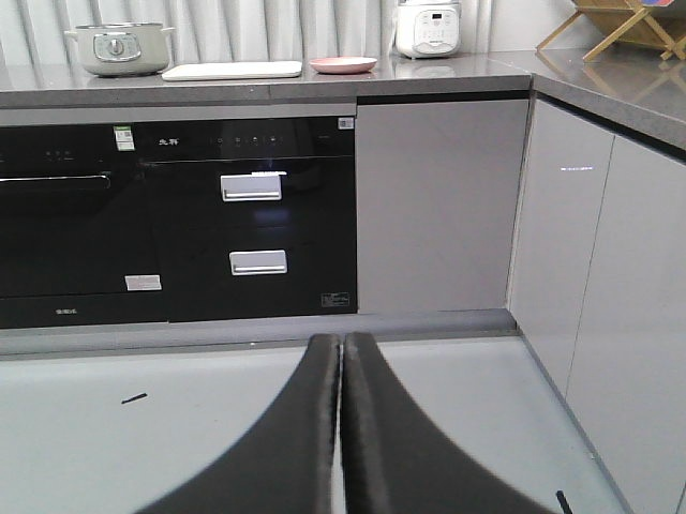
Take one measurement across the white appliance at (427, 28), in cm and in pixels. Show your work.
Physical size ≈ 20.3 cm
Edge pixels: (397, 28), (459, 28)
Size in the image = 459 - 397 = 62 px
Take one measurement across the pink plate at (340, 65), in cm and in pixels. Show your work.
Physical size ≈ 17.7 cm
Edge pixels: (311, 65), (374, 65)
Size in the image = 374 - 311 = 63 px
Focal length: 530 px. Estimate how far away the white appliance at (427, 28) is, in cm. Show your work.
Distance = focal length · physical size / size in the image = 530 · 20.3 / 62 = 173.5 cm
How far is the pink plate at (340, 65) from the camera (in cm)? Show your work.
Distance = focal length · physical size / size in the image = 530 · 17.7 / 63 = 148.9 cm
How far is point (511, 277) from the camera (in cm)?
162.5
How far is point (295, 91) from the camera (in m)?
1.37
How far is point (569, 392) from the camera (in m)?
1.26
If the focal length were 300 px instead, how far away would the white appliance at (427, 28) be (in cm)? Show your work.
Distance = focal length · physical size / size in the image = 300 · 20.3 / 62 = 98.2 cm
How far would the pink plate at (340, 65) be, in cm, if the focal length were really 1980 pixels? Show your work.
Distance = focal length · physical size / size in the image = 1980 · 17.7 / 63 = 556.3 cm
